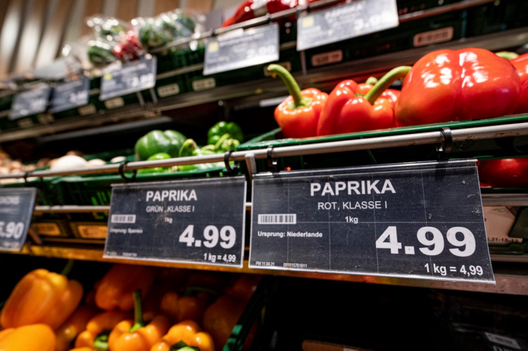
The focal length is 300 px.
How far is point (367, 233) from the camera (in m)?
0.199
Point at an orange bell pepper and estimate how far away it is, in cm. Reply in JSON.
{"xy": [123, 286], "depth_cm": 36.4}
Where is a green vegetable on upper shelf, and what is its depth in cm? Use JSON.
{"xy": [159, 144], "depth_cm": 41.5}
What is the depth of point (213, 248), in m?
0.234
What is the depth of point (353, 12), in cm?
31.2
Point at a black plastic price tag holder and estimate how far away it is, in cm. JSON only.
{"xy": [374, 221], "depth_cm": 19.9}
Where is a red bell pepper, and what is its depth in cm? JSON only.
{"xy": [457, 88], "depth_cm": 23.3}
